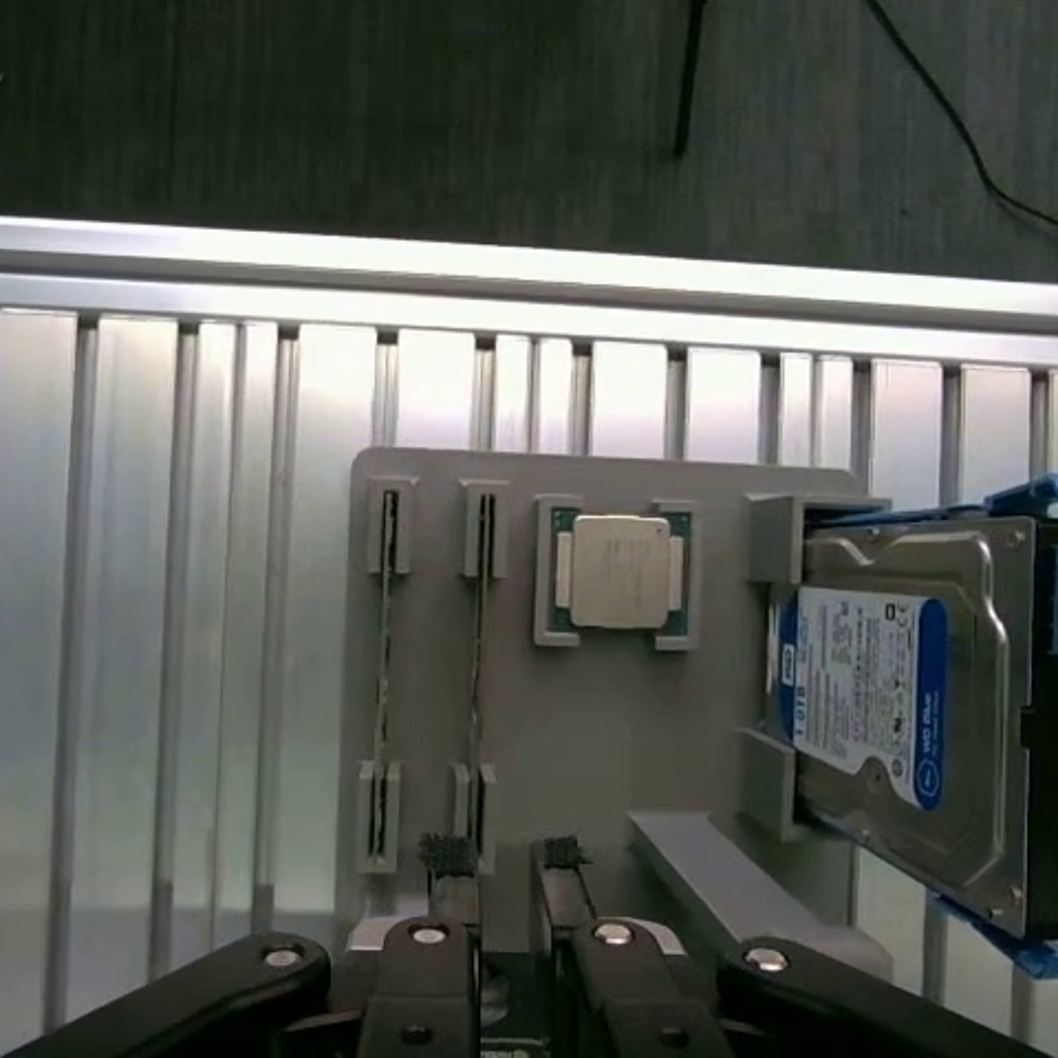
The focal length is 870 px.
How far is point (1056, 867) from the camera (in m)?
0.204
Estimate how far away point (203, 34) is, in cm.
117.9
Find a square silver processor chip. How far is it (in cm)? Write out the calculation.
Position in the image: (622, 560)
Opposite edges: (616, 516), (616, 627)
Size in pixels = 627 − 516 = 111 px
Real size ≈ 4.2 cm
Depth = focal length × real size / size in pixels = 870 × 4.2 / 111 = 32.9 cm
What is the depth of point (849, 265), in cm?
125.2
